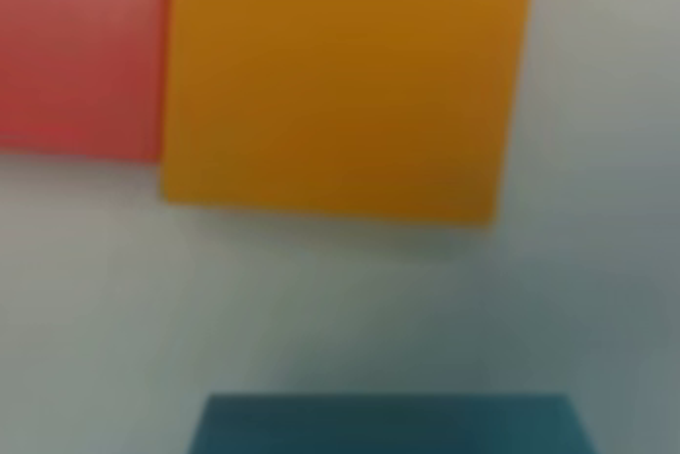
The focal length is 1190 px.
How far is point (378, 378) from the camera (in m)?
0.191
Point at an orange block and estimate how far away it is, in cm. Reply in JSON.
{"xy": [342, 59], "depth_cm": 14.3}
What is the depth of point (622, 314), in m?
0.193
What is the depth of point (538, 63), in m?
0.180
